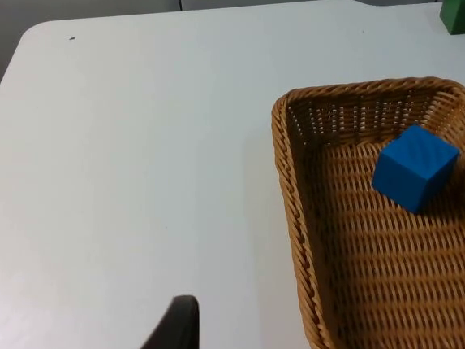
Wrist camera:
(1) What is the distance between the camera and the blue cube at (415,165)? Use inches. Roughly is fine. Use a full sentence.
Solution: The distance from the camera to the blue cube at (415,165) is 17 inches.
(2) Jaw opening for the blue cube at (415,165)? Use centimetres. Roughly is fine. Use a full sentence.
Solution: The real width of the blue cube at (415,165) is roughly 7 centimetres.
